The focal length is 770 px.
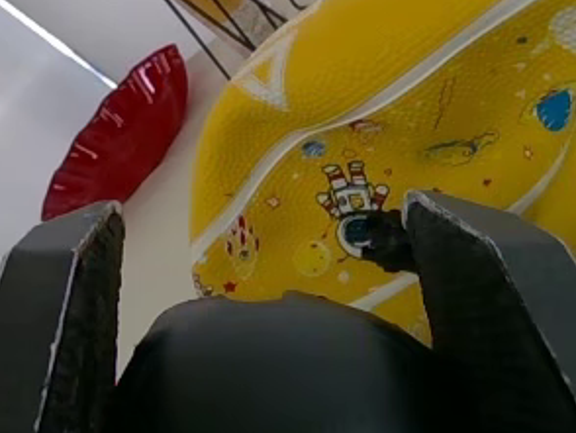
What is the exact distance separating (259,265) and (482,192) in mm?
90

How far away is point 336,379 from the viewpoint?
7.6cm

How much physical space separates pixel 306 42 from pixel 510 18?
64mm

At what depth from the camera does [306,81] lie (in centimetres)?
24.3

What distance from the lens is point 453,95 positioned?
0.226 meters

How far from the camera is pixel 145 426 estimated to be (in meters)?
0.074

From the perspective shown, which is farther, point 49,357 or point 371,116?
point 371,116

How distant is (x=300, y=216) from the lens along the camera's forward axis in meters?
0.272

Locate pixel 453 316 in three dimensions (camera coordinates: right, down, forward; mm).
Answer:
(18, 11, 86)

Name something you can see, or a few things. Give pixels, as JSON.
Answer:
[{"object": "small black fitting", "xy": [390, 240]}]

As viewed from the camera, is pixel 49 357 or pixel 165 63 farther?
pixel 165 63

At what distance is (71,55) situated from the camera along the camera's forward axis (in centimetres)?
103.2

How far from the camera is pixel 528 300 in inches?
2.82

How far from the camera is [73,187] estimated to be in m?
0.872

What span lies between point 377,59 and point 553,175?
58 millimetres

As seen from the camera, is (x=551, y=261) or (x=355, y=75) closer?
(x=551, y=261)

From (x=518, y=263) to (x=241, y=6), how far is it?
67.5 cm

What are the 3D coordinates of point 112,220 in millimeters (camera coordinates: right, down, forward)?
(-21, 0, 93)
